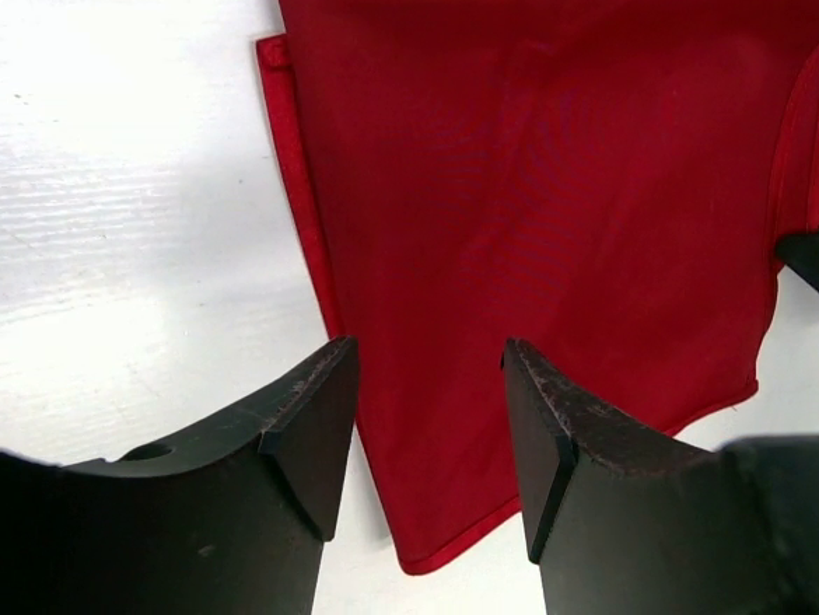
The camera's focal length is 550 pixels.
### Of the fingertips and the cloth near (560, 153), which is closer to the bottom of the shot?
The fingertips.

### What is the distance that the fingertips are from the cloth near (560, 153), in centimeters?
Approx. 10.7 centimeters.

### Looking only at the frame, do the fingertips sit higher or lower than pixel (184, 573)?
Higher.

